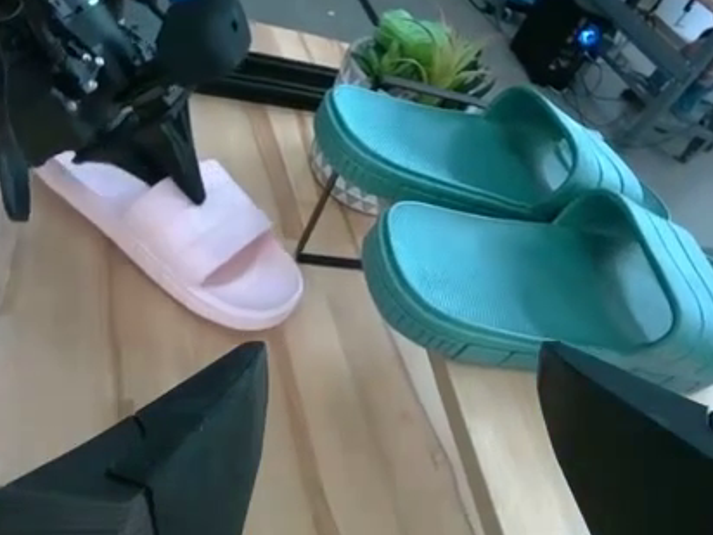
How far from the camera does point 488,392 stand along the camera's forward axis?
26.4 centimetres

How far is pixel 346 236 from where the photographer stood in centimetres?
52.9

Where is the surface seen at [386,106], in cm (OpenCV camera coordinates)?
(1.9, -9.8, 34.4)

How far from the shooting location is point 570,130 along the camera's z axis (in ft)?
1.117

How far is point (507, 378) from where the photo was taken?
0.898 ft

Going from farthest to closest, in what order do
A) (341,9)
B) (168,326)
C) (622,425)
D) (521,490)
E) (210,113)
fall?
(341,9) > (210,113) > (168,326) > (521,490) > (622,425)

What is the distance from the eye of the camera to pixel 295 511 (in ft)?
1.119

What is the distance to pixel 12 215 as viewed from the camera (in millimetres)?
367

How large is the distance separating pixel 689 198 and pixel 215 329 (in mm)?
3224

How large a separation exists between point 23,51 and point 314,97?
14.73 inches

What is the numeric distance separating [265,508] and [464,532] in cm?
13.6

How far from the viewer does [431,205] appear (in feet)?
0.966

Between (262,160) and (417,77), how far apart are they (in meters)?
0.173

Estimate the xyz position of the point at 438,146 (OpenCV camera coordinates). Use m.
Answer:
(0.050, -0.073, 0.341)

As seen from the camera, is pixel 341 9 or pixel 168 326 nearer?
pixel 168 326

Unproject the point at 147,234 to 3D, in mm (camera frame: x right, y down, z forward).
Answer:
(-143, -23, 389)

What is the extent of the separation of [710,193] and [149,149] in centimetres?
350.0

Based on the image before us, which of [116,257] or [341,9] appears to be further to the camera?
[341,9]

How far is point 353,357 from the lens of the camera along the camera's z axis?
17.16 inches

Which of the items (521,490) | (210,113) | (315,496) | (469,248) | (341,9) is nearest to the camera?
(521,490)

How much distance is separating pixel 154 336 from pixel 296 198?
0.675ft

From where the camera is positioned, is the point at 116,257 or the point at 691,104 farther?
the point at 691,104

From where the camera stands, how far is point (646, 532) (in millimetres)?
75
